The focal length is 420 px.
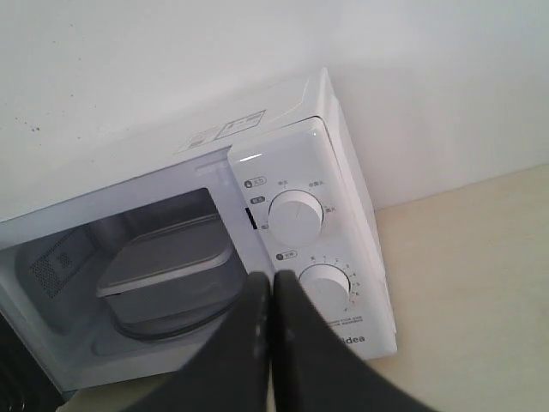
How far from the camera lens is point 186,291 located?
0.53 meters

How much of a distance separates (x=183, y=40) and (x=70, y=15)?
17.8 cm

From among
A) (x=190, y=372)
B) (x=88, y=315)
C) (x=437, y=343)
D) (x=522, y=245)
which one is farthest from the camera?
(x=88, y=315)

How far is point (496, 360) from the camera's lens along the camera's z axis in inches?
14.91

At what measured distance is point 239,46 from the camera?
2.075ft

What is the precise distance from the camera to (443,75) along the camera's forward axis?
1.983 feet

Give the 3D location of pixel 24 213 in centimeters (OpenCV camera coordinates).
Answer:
(-25.6, 2.6, 44.0)

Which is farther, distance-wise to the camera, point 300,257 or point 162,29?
point 162,29

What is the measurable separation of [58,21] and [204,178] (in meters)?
0.45

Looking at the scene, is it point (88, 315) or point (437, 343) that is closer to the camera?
point (437, 343)

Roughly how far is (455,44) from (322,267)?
40.0 cm

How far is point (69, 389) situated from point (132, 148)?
0.32m

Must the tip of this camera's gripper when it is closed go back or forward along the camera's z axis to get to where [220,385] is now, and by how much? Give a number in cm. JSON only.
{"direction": "back", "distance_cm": 5.5}

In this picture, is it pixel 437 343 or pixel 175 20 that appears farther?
pixel 175 20

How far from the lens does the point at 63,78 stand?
2.295ft

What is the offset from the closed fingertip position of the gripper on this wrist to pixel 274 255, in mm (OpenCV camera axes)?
(1, 28, 255)

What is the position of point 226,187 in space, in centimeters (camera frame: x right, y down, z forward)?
(-4.3, -0.1, 39.2)

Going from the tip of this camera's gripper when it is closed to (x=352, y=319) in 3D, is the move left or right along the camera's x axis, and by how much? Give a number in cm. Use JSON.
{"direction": "right", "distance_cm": 7.4}

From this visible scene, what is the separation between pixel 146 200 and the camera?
41.1 cm

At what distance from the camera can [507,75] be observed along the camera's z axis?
59.3 centimetres

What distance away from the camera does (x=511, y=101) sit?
608 mm

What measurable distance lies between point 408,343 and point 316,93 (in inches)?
10.67

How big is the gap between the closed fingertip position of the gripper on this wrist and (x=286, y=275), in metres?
0.01

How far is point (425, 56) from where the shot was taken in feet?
1.96

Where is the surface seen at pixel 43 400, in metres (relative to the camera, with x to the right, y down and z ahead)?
(-0.274, 0.253, 0.508)

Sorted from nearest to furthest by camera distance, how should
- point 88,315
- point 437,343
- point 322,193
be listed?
point 322,193, point 437,343, point 88,315

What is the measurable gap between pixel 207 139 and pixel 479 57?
1.338 feet
